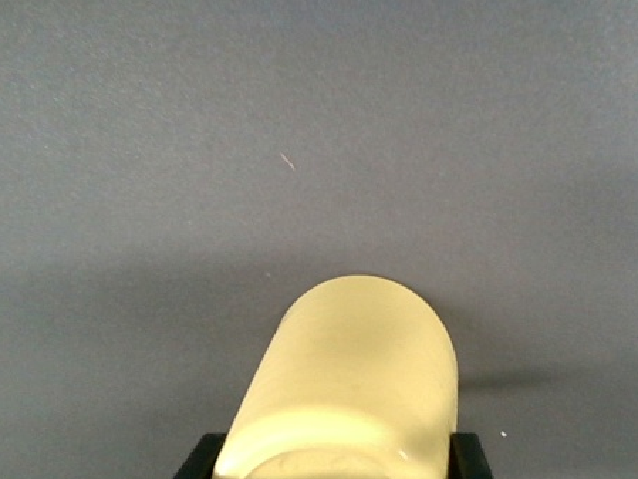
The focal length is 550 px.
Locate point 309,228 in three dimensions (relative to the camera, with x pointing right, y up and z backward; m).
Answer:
(-0.003, 0.004, -0.193)

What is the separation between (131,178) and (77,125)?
26mm

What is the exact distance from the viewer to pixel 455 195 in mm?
183

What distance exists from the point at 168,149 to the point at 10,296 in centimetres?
8.5

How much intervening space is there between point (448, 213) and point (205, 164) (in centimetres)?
8.5

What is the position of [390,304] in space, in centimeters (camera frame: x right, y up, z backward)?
(2.3, -2.1, -17.6)

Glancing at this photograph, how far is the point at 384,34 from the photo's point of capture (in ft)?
0.59

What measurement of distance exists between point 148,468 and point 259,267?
0.10 metres

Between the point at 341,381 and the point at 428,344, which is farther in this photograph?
the point at 428,344

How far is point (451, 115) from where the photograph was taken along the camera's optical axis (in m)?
0.18

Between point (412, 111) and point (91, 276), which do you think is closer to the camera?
point (412, 111)

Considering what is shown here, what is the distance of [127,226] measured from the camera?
20.4cm

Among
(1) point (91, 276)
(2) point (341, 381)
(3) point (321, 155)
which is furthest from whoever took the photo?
(1) point (91, 276)

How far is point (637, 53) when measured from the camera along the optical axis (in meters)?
0.17

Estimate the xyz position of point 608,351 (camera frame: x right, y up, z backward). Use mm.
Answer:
(102, -39, -183)

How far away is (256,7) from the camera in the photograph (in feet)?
0.60

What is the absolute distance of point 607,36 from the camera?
6.60 inches

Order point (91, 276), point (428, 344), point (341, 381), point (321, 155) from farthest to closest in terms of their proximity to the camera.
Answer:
point (91, 276), point (321, 155), point (428, 344), point (341, 381)

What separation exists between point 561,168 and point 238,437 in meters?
0.13

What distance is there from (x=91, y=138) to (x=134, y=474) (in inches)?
5.14

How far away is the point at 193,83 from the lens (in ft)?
0.63

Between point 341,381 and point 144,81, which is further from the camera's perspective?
point 144,81

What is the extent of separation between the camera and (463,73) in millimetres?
177
